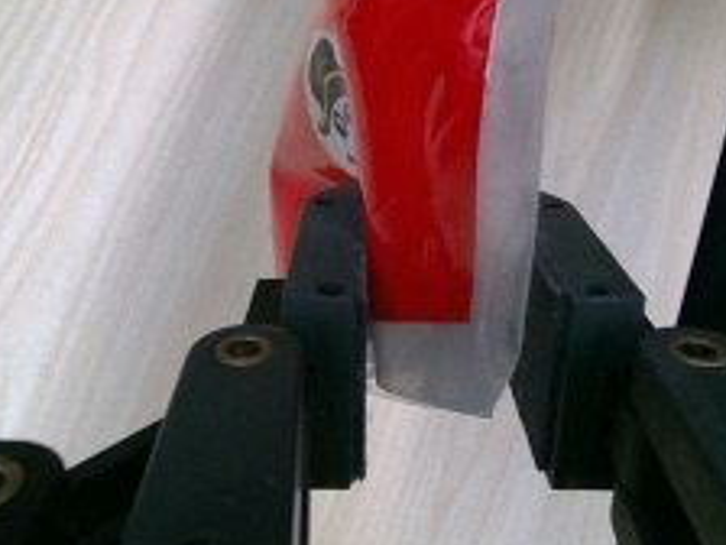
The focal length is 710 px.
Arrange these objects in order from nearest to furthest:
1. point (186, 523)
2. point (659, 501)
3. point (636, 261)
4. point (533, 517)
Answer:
1. point (186, 523)
2. point (659, 501)
3. point (533, 517)
4. point (636, 261)

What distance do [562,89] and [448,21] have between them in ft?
0.79

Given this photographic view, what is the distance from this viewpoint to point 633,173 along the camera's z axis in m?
0.30

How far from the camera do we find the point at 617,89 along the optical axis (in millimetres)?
307

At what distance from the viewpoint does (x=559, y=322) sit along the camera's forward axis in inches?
3.31

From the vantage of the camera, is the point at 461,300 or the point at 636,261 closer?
the point at 461,300

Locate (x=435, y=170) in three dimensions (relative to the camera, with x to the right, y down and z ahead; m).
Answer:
(0.009, -0.013, 0.088)

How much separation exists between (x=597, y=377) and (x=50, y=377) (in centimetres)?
23.6

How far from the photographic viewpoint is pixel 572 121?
303 mm

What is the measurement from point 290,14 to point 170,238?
0.366 ft

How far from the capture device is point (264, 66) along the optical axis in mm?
300

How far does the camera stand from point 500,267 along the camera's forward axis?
0.09m

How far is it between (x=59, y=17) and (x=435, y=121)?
0.27m

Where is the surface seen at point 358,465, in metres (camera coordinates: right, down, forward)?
(0.000, 0.025, 0.092)

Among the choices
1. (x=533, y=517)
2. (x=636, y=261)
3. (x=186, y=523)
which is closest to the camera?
(x=186, y=523)

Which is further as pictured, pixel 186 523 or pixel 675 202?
pixel 675 202

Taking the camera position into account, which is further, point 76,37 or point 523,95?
point 76,37

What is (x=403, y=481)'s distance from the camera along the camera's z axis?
268 mm

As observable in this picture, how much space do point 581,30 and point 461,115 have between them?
260 millimetres

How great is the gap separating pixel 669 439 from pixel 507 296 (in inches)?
1.12

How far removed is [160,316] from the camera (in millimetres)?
276

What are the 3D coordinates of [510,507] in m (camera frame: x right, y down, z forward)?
(0.056, 0.089, 0.268)

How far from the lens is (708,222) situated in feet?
1.25
